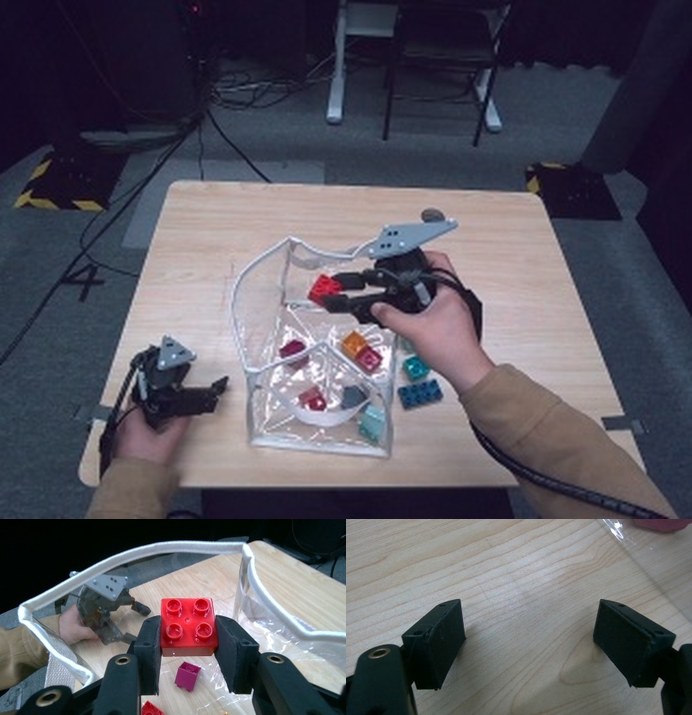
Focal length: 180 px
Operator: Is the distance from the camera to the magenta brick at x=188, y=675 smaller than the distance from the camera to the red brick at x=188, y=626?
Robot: No.
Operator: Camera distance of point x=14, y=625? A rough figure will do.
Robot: 135 centimeters.
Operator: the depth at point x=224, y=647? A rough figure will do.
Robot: 9 centimeters.
